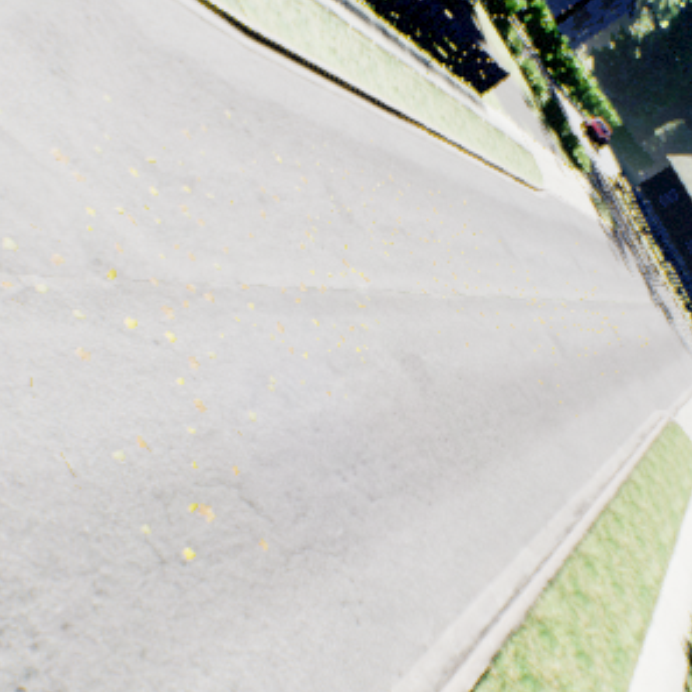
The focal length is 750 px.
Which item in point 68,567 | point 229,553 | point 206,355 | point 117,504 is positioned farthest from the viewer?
point 206,355

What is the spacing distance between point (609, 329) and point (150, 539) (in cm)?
2065

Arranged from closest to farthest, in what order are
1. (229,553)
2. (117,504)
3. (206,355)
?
1. (117,504)
2. (229,553)
3. (206,355)

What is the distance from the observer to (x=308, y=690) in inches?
229

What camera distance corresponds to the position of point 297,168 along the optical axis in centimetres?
1023

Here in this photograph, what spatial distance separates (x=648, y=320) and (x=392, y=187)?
23.6m

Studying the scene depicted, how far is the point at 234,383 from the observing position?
6.89 metres

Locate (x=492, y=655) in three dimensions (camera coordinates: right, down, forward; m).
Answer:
(1.59, 3.27, 7.88)

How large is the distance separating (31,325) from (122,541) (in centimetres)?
162

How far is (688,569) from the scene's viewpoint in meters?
16.2

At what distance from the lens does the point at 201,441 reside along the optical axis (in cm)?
621

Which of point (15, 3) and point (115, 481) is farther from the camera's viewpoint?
point (15, 3)

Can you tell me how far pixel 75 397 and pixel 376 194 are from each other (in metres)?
7.71

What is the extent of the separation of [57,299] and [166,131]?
2994 millimetres

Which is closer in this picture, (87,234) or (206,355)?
(87,234)

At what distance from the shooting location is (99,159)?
6.93 m

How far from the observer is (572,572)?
422 inches

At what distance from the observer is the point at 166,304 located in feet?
22.0

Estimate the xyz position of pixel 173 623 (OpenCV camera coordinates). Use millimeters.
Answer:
(-1103, 1823, 5181)

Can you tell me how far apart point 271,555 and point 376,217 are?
672cm

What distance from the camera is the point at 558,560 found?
10.5 m

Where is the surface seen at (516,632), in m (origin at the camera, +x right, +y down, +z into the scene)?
(1.99, 3.28, 8.51)
